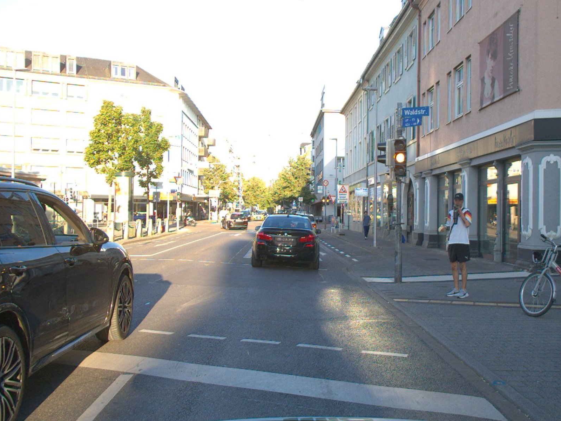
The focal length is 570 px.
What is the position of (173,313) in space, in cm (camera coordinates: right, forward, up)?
(-155, 831, -142)

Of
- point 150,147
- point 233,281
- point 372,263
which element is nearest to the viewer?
point 233,281

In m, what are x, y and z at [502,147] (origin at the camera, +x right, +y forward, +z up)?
(6.54, 16.44, 1.76)

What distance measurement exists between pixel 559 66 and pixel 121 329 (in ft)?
41.7

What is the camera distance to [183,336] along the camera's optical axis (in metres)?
6.59

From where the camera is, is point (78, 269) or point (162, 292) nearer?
point (78, 269)

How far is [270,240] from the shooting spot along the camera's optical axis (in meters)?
14.7

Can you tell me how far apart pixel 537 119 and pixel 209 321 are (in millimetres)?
10573

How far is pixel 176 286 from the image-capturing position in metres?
11.4

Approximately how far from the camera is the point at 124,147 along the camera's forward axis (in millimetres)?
32094

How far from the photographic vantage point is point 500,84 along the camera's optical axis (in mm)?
16594

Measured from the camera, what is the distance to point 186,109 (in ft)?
263

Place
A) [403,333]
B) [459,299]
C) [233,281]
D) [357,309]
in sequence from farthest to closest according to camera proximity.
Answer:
[233,281], [459,299], [357,309], [403,333]

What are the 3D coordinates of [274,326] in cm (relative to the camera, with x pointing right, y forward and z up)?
(-8, 739, -145)

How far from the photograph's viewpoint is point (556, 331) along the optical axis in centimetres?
712

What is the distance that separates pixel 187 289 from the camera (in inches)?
424

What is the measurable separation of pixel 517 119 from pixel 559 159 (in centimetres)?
177

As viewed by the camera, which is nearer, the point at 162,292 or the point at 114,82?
the point at 162,292

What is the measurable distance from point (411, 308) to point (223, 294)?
340cm

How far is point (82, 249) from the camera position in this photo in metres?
5.37

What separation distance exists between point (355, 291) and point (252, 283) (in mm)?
2266

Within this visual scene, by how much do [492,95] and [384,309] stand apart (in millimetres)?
11035
